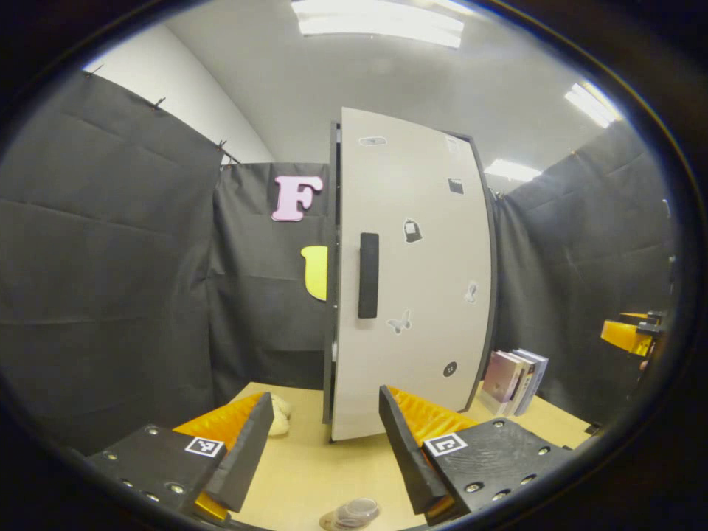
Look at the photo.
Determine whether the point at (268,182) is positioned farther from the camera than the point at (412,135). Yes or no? Yes
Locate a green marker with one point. I don't see a green marker.
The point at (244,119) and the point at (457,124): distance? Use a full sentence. The actual distance between the point at (244,119) and the point at (457,124) is close to 2.4 meters.
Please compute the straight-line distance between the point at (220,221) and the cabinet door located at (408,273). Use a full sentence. Measured point to point, the point at (220,221) and the cabinet door located at (408,273) are 1.1 meters apart.
